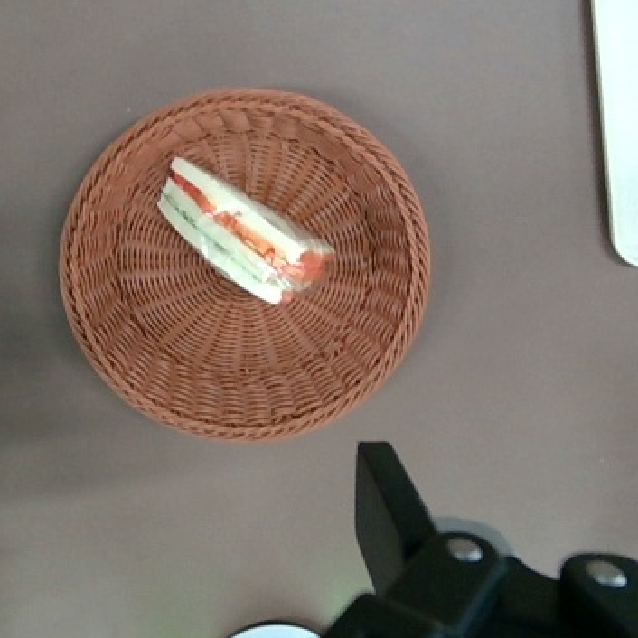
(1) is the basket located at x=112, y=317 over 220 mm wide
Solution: Yes
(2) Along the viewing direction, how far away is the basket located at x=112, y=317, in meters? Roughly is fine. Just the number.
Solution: 0.59
